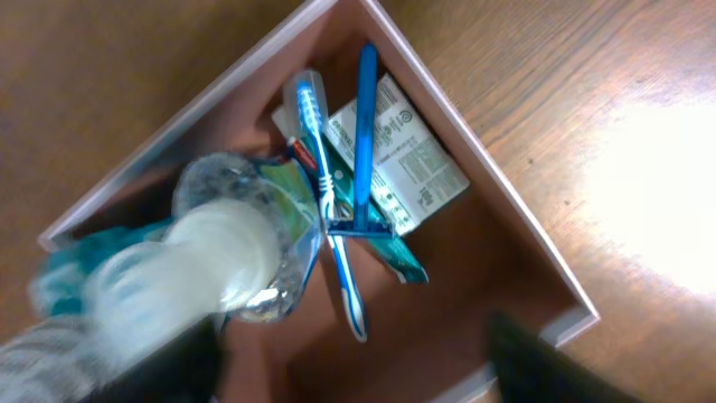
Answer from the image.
### How far forward until the jaws are level with the toothbrush at <309, 111>, in mm?
approximately 138 mm

### For a straight-on approach to the toothbrush at <309, 111>, what lateral and vertical repositioning does the gripper need first, in mm?
28 mm left, then 27 mm up

